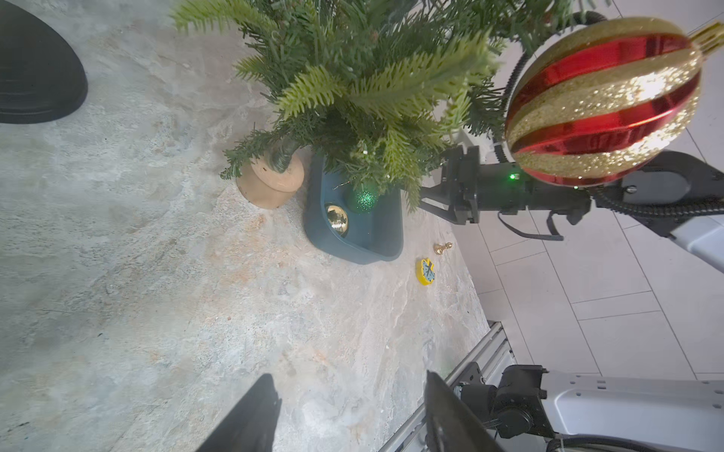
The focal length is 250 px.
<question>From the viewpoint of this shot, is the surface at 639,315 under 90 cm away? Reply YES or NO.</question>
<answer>YES.</answer>
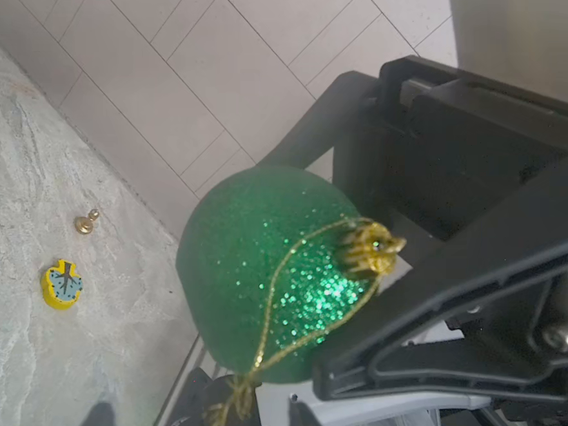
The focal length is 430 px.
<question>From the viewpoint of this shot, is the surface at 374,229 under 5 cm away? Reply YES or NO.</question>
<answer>NO.</answer>
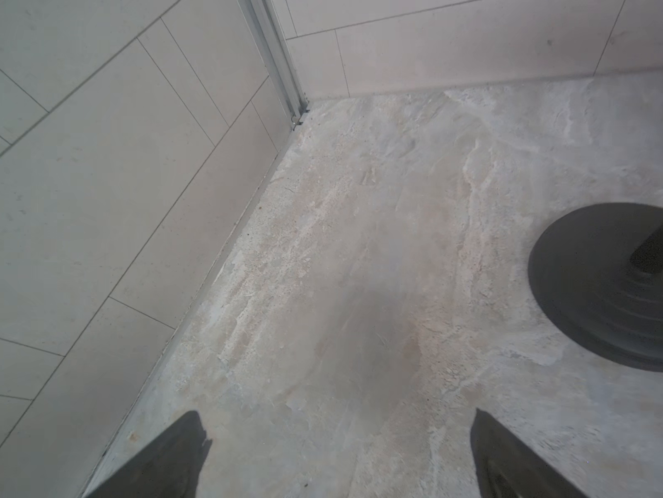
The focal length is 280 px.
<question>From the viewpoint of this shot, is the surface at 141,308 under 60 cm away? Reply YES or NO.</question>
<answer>YES.</answer>
